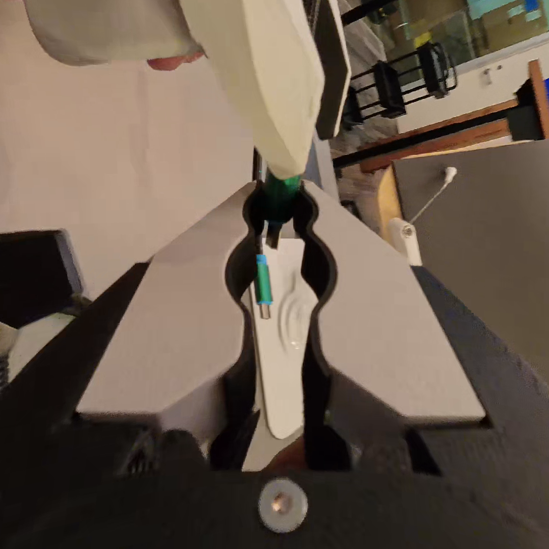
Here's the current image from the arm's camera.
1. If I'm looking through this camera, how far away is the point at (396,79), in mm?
2477
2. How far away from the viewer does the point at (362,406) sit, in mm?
70
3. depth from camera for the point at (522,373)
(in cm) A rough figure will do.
7
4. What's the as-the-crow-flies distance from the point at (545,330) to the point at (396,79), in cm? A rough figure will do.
248
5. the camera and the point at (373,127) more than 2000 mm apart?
yes
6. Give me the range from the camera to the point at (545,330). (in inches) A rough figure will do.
17
